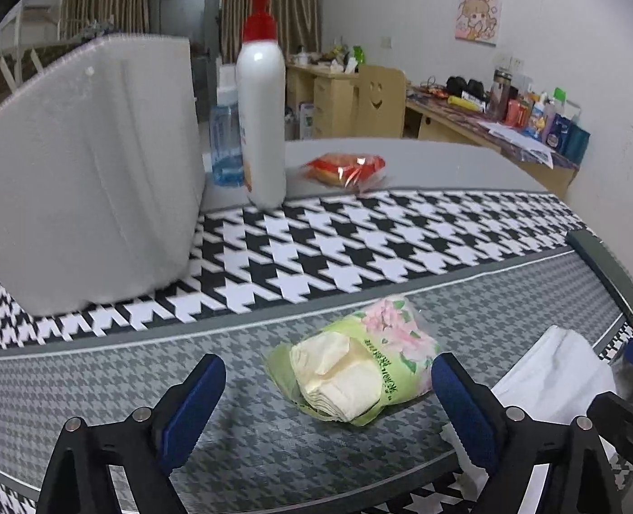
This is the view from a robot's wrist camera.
Of the two, pixel (334, 307) and pixel (429, 52), the one nearest the camera is pixel (334, 307).
From the camera's viewpoint, the closer of pixel (532, 217) and pixel (420, 253) is pixel (420, 253).
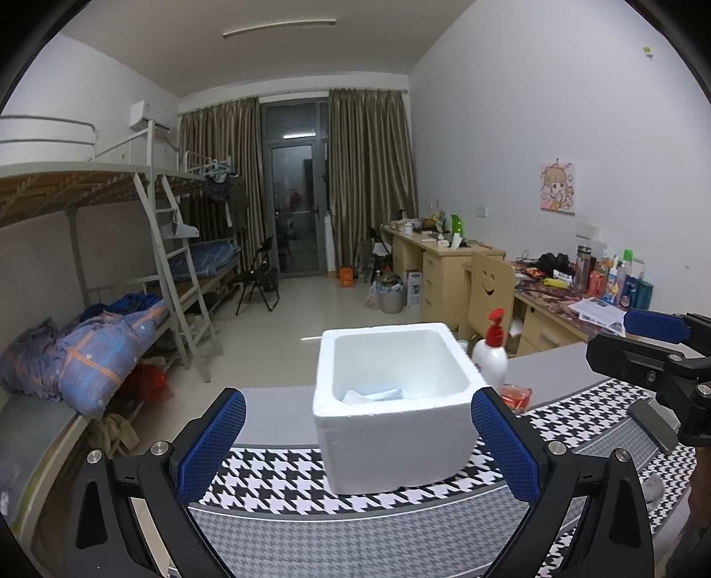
Of the two, pixel (289, 316) and pixel (580, 229), the one nearest the camera is pixel (580, 229).
From the camera's viewpoint, the closer of pixel (147, 420) and pixel (274, 323) is pixel (147, 420).
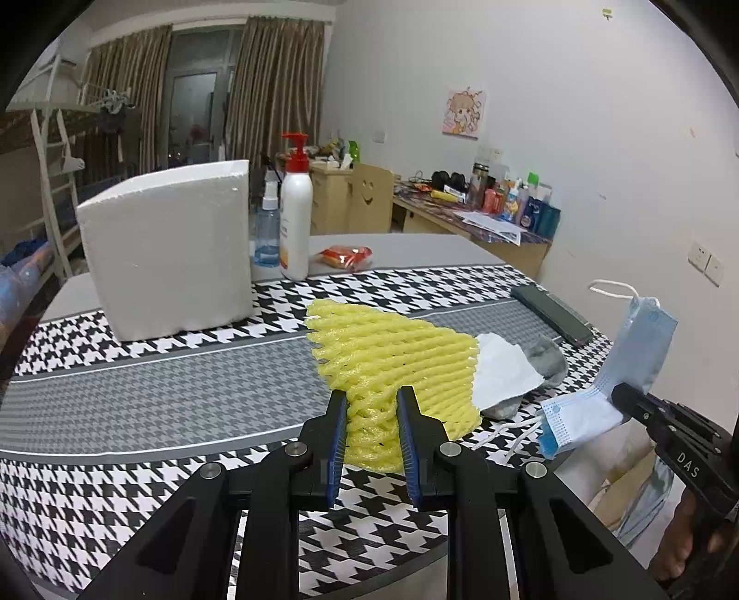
Of the two, pixel (312, 485) and pixel (299, 238), the one nearest the camera is pixel (312, 485).
From the camera's viewpoint, the closer of pixel (528, 201) and pixel (511, 495) is pixel (511, 495).
